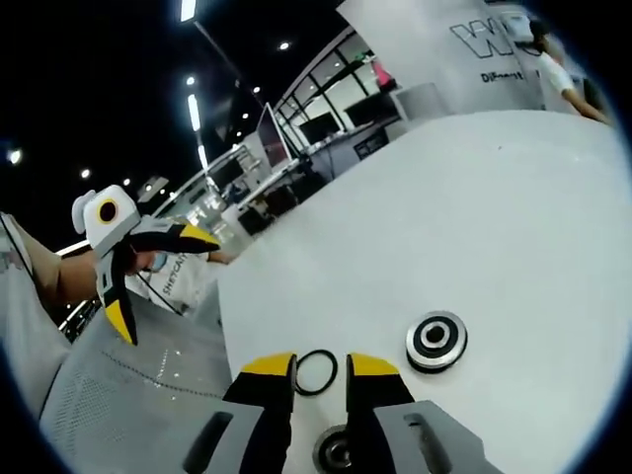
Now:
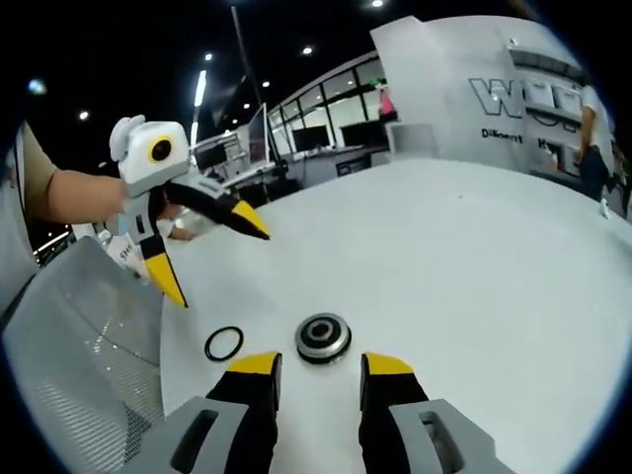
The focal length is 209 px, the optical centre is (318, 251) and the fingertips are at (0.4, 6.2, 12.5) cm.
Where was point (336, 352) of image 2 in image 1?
[455, 358]
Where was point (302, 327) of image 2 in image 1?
[413, 332]
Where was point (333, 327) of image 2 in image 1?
[449, 329]
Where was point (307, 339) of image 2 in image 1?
[421, 346]
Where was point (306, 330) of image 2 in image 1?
[419, 336]
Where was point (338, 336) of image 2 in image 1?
[456, 339]
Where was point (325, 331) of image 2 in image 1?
[441, 335]
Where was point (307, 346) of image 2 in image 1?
[422, 355]
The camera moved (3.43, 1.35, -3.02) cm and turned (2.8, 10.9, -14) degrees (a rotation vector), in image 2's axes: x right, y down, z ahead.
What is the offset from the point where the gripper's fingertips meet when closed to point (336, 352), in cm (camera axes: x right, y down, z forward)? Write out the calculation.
Same point in image 1: (455, 358)
Lens distortion: too large to triangulate
Depth ≈ 13.6 cm
Right of the camera ≈ 1.3 cm
Down from the camera ≈ 7.2 cm
Offset = (right, down, depth) - fingertips = (1.3, 7.2, 13.6) - (0.4, 6.2, 12.5) = (0.9, 1.0, 1.1) cm
Between the fingers? maybe
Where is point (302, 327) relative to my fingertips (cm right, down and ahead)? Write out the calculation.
Same point in image 1: (413, 332)
Lens distortion: too large to triangulate
Depth ≈ 16.0 cm
Right of the camera ≈ -1.3 cm
Down from the camera ≈ 6.1 cm
Offset = (right, down, depth) - fingertips = (-1.3, 6.1, 16.0) - (0.4, 6.2, 12.5) = (-1.7, -0.1, 3.5) cm
Between the fingers? no
